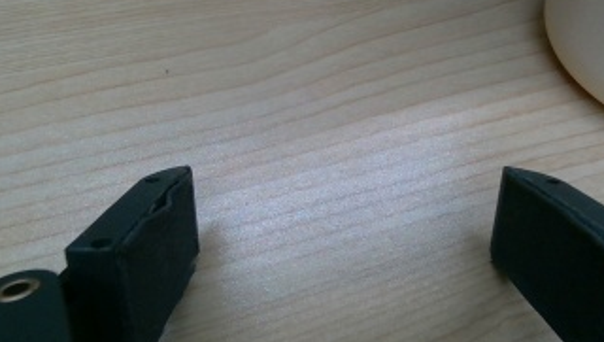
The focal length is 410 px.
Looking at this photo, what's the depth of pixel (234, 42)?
It's roughly 138 mm from the lens.

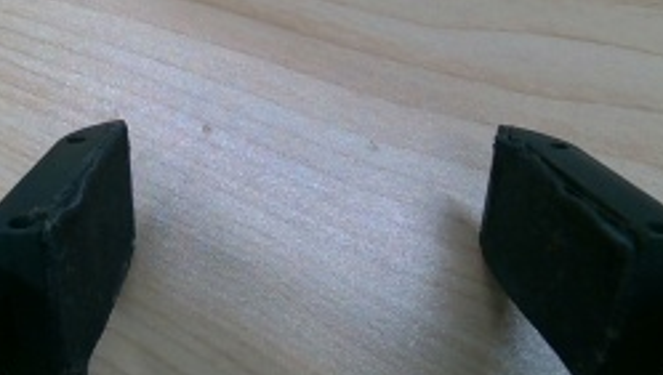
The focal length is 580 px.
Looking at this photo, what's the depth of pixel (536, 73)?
It's roughly 129 mm from the lens.

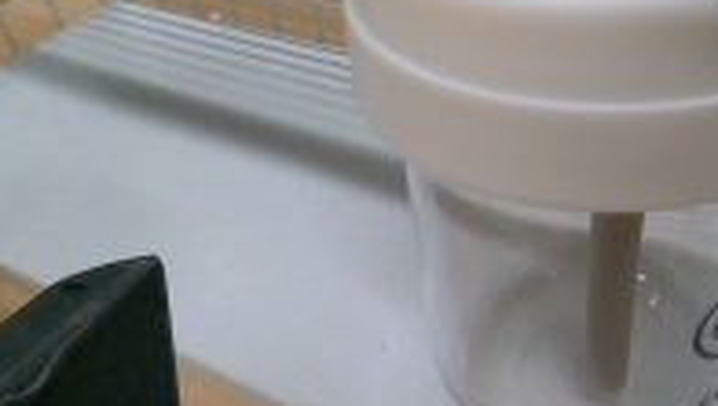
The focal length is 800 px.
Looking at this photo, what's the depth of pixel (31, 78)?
It's roughly 364 mm from the lens.

